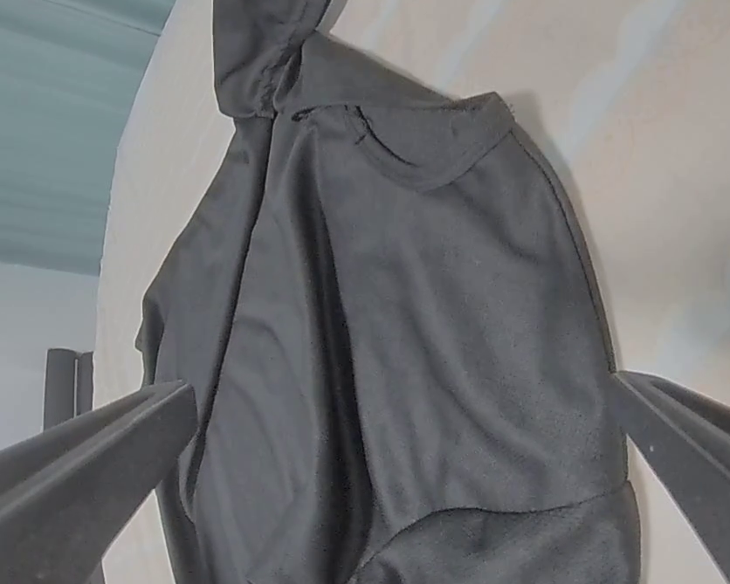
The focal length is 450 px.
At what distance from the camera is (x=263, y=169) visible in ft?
1.100

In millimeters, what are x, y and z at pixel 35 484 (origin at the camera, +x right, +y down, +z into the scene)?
(-46, 30, 57)

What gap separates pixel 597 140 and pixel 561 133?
0.050 feet

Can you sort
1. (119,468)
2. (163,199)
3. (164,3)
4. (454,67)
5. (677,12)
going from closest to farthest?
(119,468) → (677,12) → (454,67) → (163,199) → (164,3)

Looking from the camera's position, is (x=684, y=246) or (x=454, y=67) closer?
(x=684, y=246)

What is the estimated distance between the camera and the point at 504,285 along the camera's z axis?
162mm

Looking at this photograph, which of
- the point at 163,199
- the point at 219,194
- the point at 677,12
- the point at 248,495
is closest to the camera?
the point at 677,12

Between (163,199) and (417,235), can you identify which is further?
(163,199)

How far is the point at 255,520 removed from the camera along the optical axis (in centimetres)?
30.8

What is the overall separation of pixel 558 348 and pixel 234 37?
293 millimetres

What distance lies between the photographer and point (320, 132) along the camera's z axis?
26.9 cm

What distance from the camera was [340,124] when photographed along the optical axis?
25.0cm

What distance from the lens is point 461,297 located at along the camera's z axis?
17.7 centimetres

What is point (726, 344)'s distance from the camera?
0.103 m

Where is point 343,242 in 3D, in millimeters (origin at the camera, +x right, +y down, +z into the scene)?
(-12, -26, 245)

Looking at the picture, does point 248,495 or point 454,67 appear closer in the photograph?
point 454,67

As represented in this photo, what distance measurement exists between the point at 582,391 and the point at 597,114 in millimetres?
90

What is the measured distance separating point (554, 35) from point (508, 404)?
13.7 cm

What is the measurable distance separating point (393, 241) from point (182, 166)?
0.458m

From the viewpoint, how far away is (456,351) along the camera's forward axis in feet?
0.581

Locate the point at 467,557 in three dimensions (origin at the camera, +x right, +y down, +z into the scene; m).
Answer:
(0.036, 0.099, 0.161)

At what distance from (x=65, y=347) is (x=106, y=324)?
1.698 meters

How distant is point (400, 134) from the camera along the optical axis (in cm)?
21.1
